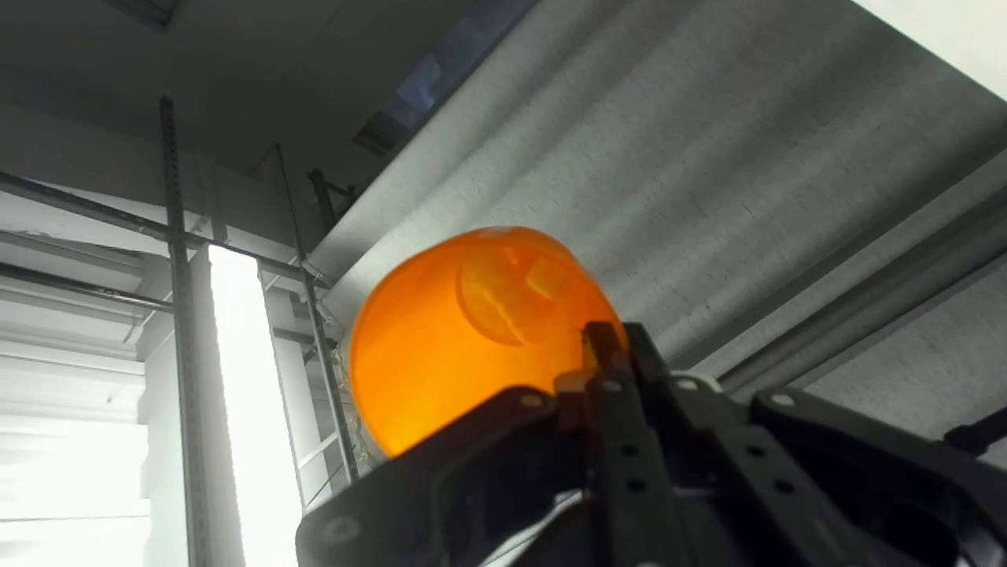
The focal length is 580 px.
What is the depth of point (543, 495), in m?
0.124
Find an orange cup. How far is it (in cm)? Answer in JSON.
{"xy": [473, 317], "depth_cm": 19.5}
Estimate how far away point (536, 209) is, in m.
1.628
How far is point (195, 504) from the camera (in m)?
1.074
